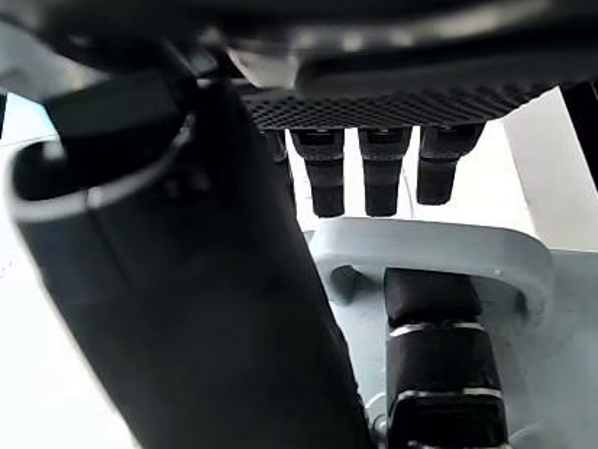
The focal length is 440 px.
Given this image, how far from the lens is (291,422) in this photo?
6.2cm

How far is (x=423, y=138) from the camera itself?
11.3cm

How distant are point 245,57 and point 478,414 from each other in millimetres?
73

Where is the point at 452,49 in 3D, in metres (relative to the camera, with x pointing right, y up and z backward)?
(0.018, 0.020, -0.051)

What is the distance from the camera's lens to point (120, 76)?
0.161ft

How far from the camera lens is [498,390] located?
83 mm

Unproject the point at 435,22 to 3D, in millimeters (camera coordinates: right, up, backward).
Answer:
(15, 22, -47)

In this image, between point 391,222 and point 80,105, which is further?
point 391,222

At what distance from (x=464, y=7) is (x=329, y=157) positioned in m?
0.076

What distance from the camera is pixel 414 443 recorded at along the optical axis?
3.11 inches

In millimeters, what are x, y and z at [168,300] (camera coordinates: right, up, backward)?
(-15, -9, -51)

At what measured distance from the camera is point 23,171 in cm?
5.1

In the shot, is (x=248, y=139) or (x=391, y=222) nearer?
(x=248, y=139)

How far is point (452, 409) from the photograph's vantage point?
8.0 cm

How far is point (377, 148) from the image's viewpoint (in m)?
0.118

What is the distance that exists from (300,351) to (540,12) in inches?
1.91

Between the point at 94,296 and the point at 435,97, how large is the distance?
0.056 meters

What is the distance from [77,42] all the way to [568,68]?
0.186 ft

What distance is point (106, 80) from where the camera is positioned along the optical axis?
4.9 cm
